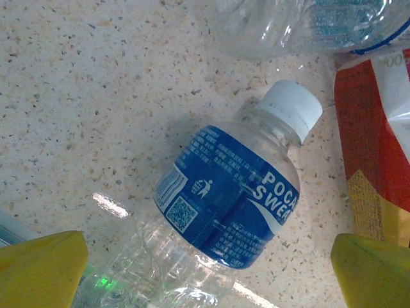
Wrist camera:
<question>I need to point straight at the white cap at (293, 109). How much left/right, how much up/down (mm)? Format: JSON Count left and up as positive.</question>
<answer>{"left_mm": -42, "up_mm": 36}</answer>
